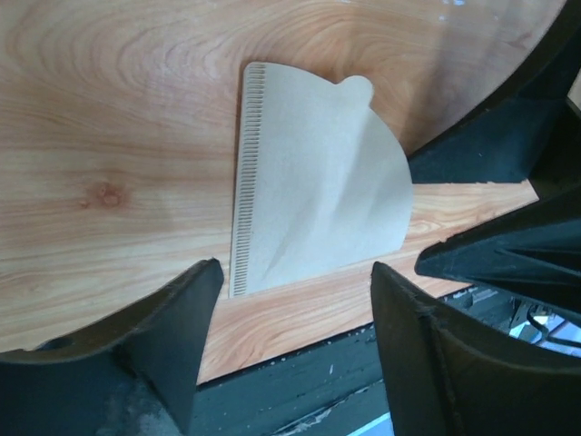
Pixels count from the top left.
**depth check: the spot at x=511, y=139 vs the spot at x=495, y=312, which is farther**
the spot at x=495, y=312

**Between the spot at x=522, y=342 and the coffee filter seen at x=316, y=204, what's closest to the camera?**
the spot at x=522, y=342

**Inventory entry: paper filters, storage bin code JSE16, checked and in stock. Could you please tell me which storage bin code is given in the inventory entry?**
The storage bin code is JSE16.

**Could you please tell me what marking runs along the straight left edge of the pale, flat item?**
A row of short, closely spaced crimp lines runs along that edge.

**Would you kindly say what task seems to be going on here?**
The gripper seems to be positioned to pick up a paper coffee filter.

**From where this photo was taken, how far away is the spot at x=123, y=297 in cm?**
16.8 cm

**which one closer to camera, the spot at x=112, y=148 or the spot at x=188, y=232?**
the spot at x=112, y=148

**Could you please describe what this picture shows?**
A pale paper coffee filter with a crimped edge lies on a light wood-grain surface, with dark gripper fingers around the edges of the view.

